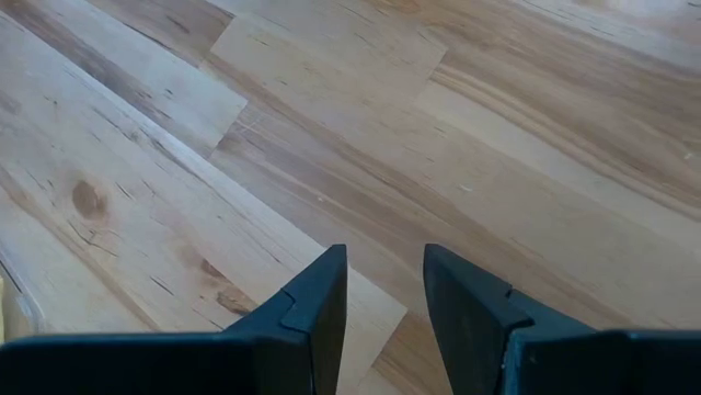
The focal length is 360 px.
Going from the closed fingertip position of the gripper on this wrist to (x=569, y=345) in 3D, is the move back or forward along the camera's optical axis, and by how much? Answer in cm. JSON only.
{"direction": "back", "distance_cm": 6.4}

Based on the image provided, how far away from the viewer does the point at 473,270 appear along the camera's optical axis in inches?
3.35

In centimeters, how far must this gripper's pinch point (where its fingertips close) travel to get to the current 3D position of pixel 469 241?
7.3

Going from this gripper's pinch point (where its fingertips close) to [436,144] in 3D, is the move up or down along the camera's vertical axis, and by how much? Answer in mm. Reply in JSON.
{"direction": "up", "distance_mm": 47}

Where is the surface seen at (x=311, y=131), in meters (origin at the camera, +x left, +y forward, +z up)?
(0.026, 0.202, 0.038)

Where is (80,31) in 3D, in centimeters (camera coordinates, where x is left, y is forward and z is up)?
(21.0, 26.8, 12.7)

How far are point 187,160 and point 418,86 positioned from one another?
144 mm

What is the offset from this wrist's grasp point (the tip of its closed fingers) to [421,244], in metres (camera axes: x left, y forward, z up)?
(-0.021, 0.065, -0.004)

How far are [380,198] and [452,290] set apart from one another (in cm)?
10.5

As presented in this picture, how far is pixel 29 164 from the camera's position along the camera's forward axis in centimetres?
24.7

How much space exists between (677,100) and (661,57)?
0.023 meters

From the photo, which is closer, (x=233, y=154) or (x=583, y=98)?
(x=583, y=98)

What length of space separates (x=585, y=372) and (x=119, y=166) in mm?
262

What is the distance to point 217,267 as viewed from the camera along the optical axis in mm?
195

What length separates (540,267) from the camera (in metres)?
0.159

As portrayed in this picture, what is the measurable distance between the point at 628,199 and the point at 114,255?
275 millimetres

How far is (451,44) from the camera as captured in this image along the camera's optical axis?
195 millimetres

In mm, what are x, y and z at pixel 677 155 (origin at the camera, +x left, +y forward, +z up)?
(-143, 157, 19)

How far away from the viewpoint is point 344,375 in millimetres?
167

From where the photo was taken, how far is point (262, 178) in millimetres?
202

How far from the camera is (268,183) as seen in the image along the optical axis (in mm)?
200

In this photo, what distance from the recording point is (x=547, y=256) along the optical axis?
16.0 centimetres

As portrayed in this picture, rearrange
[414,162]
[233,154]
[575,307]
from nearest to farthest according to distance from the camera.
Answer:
1. [575,307]
2. [414,162]
3. [233,154]

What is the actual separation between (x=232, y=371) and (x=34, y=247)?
276 millimetres

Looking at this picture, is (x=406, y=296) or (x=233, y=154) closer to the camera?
(x=406, y=296)

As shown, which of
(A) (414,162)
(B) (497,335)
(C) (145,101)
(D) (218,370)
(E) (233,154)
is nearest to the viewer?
(D) (218,370)
